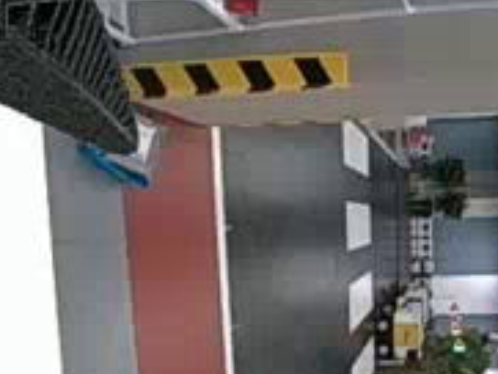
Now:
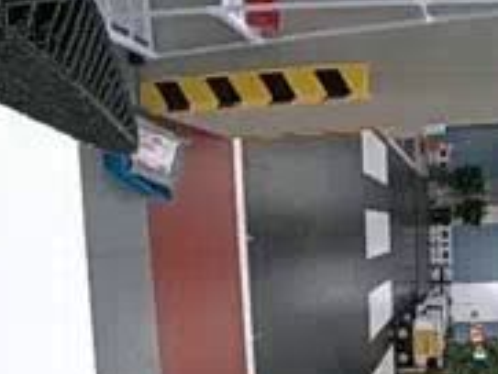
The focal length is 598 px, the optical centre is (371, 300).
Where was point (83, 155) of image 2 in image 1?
[50, 138]
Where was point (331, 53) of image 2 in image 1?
[311, 42]
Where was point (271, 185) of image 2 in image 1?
[249, 175]
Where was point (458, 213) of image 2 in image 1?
[438, 206]
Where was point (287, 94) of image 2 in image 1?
[266, 83]
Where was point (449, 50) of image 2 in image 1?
[431, 41]
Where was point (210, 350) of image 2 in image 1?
[188, 341]
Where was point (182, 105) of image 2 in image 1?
[159, 92]
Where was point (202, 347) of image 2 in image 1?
[179, 338]
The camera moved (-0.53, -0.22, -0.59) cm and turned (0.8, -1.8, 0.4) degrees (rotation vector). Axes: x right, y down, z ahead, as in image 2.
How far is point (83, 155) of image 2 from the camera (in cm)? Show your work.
In image 1: (50, 138)
Lens distortion: small
With the camera's turn undone = (50, 138) rotated by (-0.8, 1.8, -0.4) degrees = (74, 152)
Shift in x = 74 - 83 = -9 px, too small to triangulate
Depth by eye ≈ 182.2 cm
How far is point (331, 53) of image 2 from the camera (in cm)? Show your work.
In image 1: (311, 42)
Lens distortion: small
With the camera's turn undone = (311, 42) rotated by (-0.8, 1.8, -0.4) degrees = (328, 53)
Shift in x = 328 - 331 = -3 px, too small to triangulate
Depth by eye ≈ 191.9 cm
